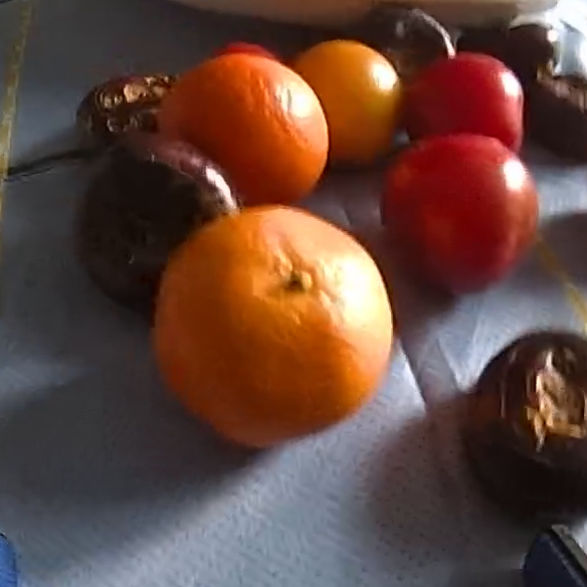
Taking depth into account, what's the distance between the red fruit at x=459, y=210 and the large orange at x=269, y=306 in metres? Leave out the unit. 0.059
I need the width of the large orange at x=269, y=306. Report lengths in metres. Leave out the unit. 0.045
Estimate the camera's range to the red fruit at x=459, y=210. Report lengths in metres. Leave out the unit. 0.135
